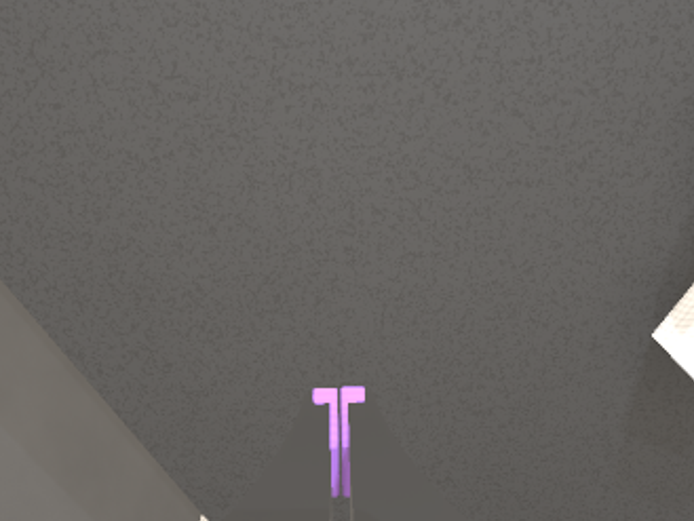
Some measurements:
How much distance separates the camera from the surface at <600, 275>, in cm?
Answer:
22.6
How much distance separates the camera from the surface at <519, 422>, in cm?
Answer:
26.3
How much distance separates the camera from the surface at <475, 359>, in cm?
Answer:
24.5
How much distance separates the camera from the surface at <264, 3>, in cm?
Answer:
17.4
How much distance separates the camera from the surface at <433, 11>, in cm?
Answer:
17.6
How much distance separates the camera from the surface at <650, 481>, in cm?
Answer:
28.3
